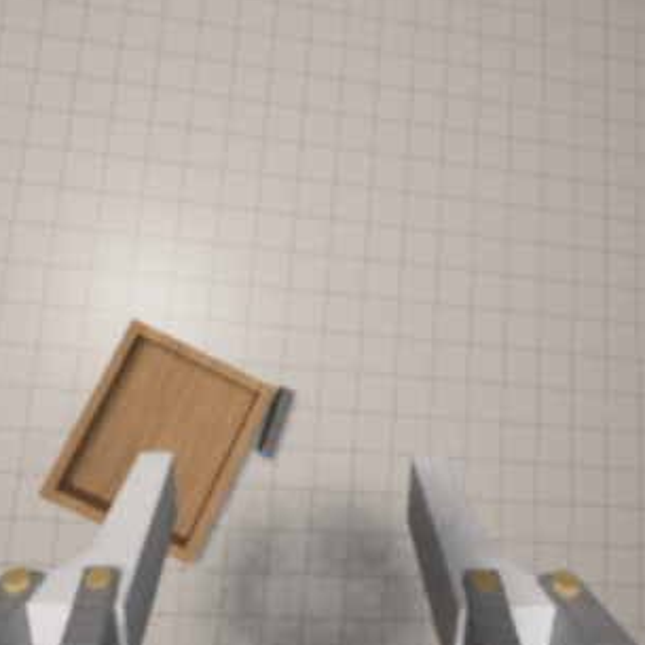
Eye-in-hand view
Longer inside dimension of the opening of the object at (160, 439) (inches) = 5.1
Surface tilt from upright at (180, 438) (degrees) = 90
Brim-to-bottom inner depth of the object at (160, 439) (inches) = 1.4
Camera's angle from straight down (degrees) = 12
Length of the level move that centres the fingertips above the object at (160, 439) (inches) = 2.3
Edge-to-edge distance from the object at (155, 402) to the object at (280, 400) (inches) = 0.3
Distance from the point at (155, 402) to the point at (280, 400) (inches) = 4.1
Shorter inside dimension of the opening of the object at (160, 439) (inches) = 4.2
